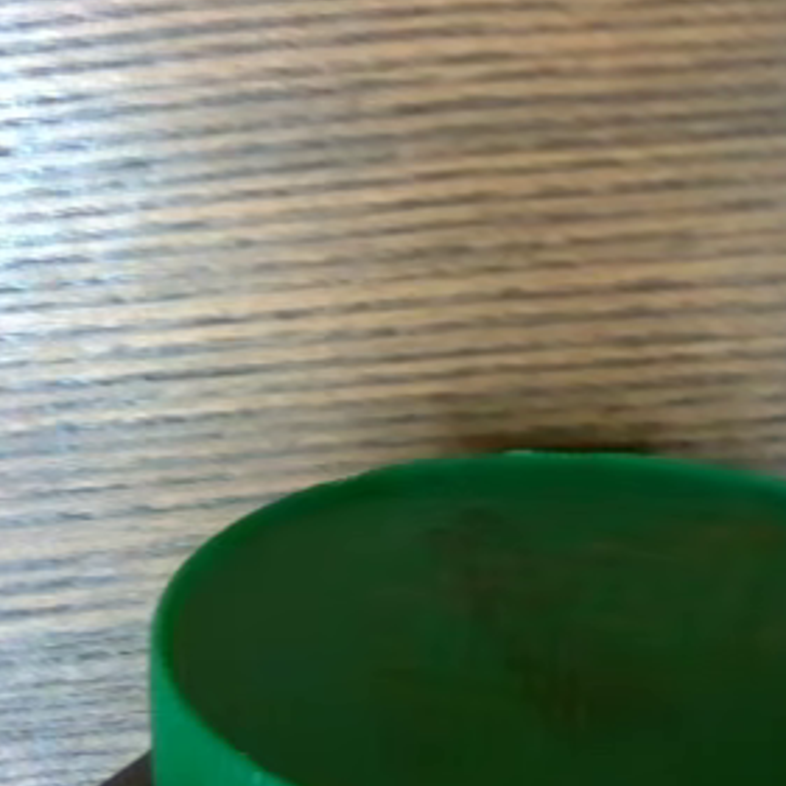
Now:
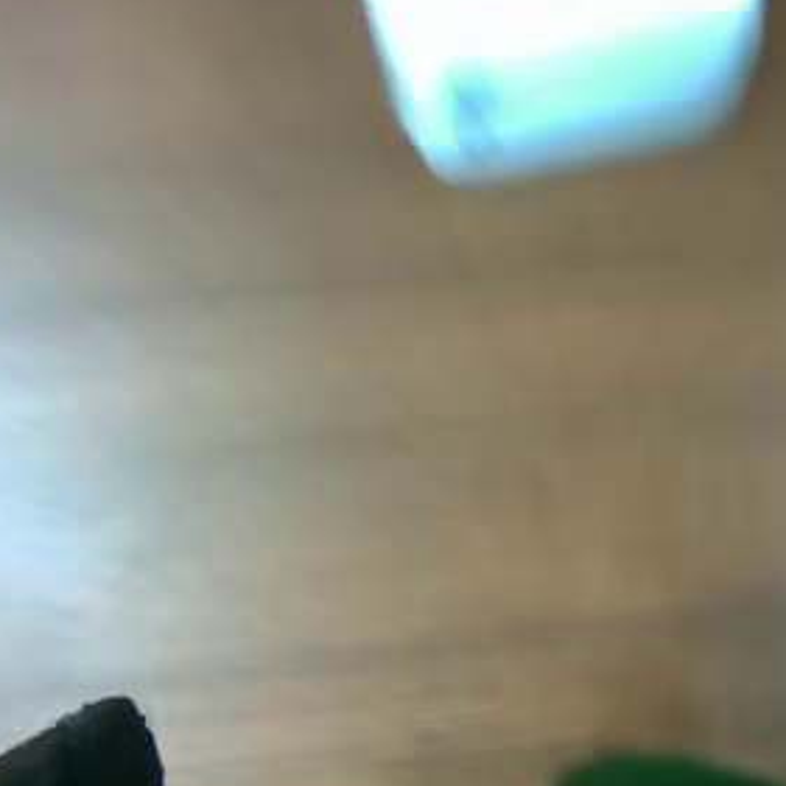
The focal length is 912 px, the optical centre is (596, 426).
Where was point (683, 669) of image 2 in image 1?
[687, 267]
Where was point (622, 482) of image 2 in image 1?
out of view
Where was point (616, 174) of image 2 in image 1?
out of view
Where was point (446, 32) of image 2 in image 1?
out of view
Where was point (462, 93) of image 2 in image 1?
out of view
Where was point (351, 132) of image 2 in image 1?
out of view
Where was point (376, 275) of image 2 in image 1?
out of view
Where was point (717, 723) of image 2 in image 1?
[757, 395]
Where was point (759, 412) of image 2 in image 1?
out of view
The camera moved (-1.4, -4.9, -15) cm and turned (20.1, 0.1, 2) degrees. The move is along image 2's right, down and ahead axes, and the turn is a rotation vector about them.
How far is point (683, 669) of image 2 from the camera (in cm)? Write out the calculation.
Match in image 1: (687, 267)
Lens distortion: small
Without the rotation = (687, 267) rotated by (-20.1, -0.1, -2) degrees = (685, 587)
Disparity in y = 587 - 669 = -82 px
Pixels from centre = 587 - 426 = 161 px
Depth = (focal length * move down - pixels from centre * move ahead) / disparity = (912 * (-4.9) - 161 * (-15)) / (-82) = (-4468.8 - (-2415)) / (-82) = -2053.8 / (-82) = 25.0 cm
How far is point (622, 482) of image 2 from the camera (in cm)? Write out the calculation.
Match in image 1: out of view, so can't triangulate
Depth ≈ 25.4 cm
